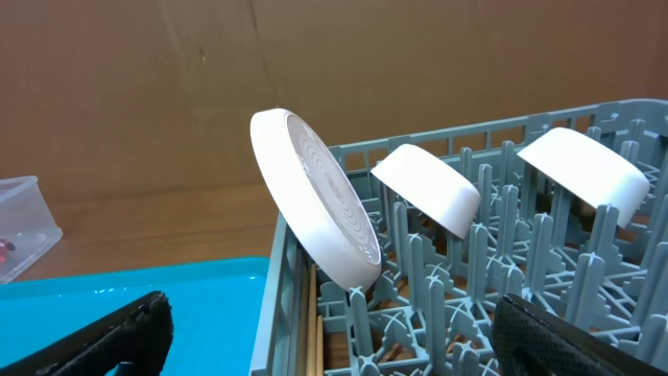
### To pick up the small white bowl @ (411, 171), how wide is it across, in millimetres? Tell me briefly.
Somewhere near 50 mm.

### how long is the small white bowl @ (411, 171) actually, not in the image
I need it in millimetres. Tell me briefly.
Maybe 100 mm.

